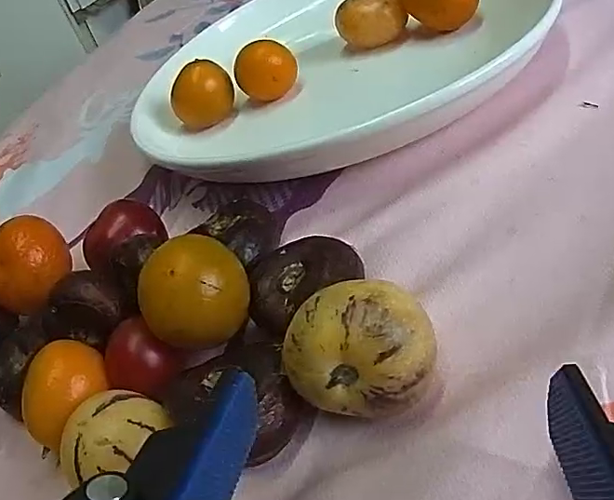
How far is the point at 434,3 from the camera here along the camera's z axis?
292 mm

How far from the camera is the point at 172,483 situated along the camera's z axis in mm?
83

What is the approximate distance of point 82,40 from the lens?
1483mm

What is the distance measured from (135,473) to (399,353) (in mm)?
77

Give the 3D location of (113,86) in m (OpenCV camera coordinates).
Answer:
(-0.179, -0.144, 0.485)

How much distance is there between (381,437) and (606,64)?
0.697ft

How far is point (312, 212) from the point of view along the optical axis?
0.248 m

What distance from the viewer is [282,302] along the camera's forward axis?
18.9 cm

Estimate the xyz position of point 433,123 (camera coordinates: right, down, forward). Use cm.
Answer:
(5.0, -5.1, 22.3)

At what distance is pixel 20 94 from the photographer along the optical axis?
1.345 m

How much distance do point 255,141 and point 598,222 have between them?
0.597ft

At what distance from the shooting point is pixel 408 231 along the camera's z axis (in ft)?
0.702

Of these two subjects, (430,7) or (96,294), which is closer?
(96,294)

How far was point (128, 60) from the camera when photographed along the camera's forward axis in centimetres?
53.3

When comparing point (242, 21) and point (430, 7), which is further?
point (242, 21)

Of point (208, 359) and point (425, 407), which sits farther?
point (208, 359)

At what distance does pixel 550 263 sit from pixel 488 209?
0.038 m
